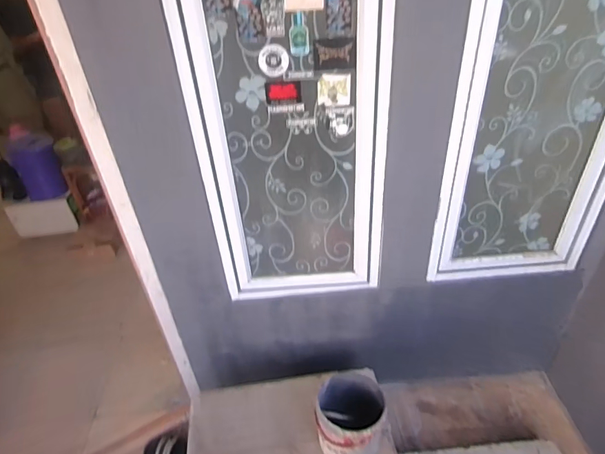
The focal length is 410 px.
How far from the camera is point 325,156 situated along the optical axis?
3.667 ft

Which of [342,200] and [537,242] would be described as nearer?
[342,200]

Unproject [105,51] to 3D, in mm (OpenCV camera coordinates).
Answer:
(-443, -395, 891)

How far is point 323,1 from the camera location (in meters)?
0.88

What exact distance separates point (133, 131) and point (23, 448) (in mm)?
1438

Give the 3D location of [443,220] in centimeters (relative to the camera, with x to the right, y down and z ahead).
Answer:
(43.6, -2.2, 127.9)

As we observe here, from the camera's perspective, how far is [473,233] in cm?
135.5

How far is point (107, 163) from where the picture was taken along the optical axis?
1.04 m

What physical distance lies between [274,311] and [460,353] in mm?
809

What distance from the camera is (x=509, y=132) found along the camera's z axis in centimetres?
112.8

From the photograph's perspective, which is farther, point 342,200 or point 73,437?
point 73,437

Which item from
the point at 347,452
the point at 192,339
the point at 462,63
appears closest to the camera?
the point at 462,63

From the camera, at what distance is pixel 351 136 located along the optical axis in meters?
1.08

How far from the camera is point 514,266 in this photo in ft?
4.82

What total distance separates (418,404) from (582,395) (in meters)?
0.61

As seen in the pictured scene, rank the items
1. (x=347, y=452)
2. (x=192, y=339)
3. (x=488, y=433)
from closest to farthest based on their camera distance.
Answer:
(x=347, y=452) < (x=192, y=339) < (x=488, y=433)

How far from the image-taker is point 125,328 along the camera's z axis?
1.95 metres

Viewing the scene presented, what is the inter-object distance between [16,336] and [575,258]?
96.42 inches

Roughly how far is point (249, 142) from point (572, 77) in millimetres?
846

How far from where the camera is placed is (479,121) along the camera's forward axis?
1093 millimetres

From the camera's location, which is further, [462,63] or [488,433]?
[488,433]

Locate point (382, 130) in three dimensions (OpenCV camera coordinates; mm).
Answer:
(211, -255, 1070)

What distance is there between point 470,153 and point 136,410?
1.59 metres
